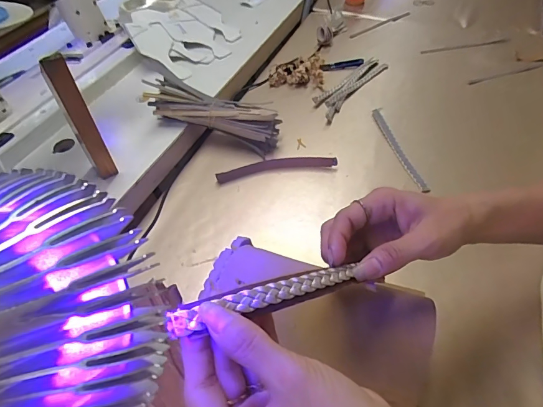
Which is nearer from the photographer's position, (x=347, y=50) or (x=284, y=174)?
(x=284, y=174)

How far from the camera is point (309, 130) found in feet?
2.068

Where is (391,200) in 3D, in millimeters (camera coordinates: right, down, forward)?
(93, -3, 286)

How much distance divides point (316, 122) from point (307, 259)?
272mm

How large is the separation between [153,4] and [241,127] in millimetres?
443

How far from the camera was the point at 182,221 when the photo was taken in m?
0.527

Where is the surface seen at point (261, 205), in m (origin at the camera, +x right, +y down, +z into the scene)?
(-0.015, 0.002, 0.549)

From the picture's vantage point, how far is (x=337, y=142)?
0.604 meters

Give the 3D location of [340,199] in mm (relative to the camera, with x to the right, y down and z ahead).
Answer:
(101, -6, 542)

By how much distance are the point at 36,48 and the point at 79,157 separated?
0.457 m

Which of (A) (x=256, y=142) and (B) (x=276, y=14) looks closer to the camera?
(A) (x=256, y=142)

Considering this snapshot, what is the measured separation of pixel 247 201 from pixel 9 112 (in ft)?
1.477

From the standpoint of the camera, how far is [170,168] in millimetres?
590

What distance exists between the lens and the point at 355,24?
33.90 inches

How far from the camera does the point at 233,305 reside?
0.204 m

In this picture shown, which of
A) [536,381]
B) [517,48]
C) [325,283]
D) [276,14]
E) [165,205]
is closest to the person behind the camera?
[325,283]

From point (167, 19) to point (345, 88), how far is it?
1.372 ft

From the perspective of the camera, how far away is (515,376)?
0.369 metres

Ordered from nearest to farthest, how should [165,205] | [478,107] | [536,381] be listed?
[536,381]
[165,205]
[478,107]

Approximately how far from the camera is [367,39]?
82.6 centimetres

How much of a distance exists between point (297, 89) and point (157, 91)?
0.267 metres

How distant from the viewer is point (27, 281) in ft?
0.316

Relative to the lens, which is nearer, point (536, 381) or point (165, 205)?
point (536, 381)
